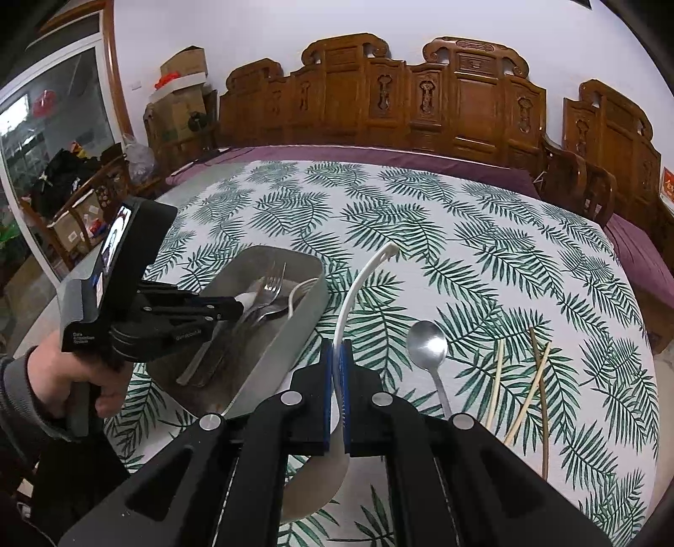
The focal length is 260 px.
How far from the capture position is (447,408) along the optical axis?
203 millimetres

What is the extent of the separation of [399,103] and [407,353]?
1.270 m

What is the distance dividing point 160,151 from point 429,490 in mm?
2103

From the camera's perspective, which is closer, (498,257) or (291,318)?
(291,318)

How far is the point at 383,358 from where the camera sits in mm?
253

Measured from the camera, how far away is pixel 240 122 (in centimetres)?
151.5

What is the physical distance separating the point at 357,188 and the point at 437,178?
21.1 centimetres

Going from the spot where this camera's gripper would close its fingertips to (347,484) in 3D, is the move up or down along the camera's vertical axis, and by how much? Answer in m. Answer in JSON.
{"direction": "down", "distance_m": 0.127}

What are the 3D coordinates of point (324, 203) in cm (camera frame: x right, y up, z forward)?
(-2.2, 16.3, 50.8)

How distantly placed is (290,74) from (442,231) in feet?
4.906

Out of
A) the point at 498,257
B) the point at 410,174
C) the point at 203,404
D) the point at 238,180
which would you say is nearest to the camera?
the point at 203,404

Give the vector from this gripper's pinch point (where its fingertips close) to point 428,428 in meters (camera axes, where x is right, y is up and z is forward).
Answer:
(0.029, -0.010, -0.059)

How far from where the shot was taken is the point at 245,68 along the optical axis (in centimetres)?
127.0

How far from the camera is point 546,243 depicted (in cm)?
35.8

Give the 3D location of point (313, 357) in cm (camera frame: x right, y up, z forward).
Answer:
(-2.3, -7.6, 26.2)

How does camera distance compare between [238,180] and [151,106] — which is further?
[151,106]

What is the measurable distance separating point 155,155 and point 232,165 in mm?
1209

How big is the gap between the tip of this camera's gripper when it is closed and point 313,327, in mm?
159

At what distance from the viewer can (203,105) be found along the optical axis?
4.911 feet

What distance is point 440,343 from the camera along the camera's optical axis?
0.790 ft

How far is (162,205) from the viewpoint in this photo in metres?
0.132

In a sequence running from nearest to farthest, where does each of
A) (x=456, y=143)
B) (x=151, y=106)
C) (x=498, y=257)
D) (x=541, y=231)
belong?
(x=498, y=257) < (x=541, y=231) < (x=456, y=143) < (x=151, y=106)

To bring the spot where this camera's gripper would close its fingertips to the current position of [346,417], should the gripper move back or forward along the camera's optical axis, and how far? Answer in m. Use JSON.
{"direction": "back", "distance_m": 0.054}

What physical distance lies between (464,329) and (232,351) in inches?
10.31

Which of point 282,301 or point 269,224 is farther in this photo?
point 269,224

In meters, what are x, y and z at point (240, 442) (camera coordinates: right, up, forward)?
(-0.029, -0.049, 0.065)

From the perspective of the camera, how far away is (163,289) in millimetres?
212
